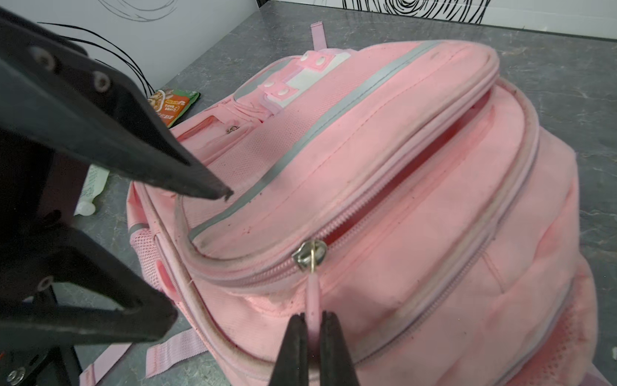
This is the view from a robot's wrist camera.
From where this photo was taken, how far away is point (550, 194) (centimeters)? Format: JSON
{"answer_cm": 13.7}

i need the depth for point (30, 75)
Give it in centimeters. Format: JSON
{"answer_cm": 6.4}

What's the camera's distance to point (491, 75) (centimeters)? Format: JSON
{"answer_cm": 12.7}

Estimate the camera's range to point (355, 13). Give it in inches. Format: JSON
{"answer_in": 20.9}

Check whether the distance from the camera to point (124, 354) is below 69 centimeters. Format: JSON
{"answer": true}

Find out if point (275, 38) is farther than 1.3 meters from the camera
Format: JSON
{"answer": false}

